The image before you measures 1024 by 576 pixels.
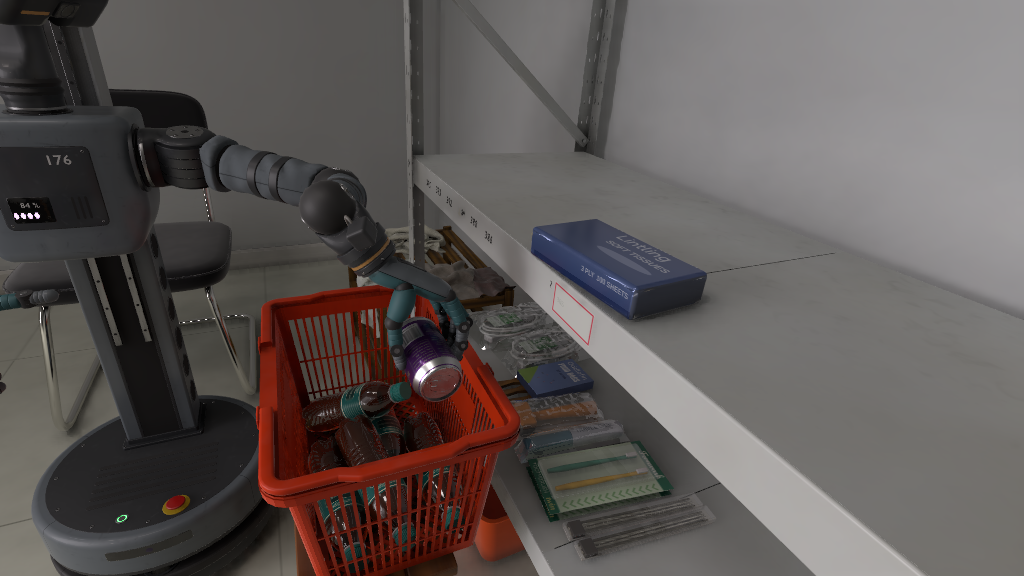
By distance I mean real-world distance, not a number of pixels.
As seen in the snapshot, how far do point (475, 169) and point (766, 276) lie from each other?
64.3 centimetres

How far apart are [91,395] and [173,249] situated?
1.986 feet

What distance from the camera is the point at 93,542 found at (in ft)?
3.04

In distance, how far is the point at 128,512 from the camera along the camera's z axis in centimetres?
98.3

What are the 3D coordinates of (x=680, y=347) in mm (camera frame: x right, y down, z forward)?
(162, 57, 475)

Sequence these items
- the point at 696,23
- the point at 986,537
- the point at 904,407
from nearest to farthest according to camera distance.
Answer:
the point at 986,537 → the point at 904,407 → the point at 696,23

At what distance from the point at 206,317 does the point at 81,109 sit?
1409 mm

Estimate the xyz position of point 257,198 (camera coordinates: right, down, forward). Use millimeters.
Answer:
(-1230, -433, 2392)

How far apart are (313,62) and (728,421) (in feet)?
7.96

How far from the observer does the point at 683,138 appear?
3.588 feet

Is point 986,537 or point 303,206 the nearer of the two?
point 986,537

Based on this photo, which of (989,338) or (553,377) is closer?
(989,338)

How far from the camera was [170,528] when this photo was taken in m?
0.96

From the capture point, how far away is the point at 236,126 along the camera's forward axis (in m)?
2.23

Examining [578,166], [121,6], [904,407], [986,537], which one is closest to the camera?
[986,537]

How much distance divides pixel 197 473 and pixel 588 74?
131.0 centimetres

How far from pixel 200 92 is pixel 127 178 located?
1.66 metres

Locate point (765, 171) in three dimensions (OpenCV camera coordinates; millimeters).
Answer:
(472, -217, 922)

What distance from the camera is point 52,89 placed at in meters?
0.73

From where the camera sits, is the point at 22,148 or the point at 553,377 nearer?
the point at 22,148

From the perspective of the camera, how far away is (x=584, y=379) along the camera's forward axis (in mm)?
1128

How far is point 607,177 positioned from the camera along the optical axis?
1098 millimetres

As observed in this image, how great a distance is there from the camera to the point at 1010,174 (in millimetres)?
616
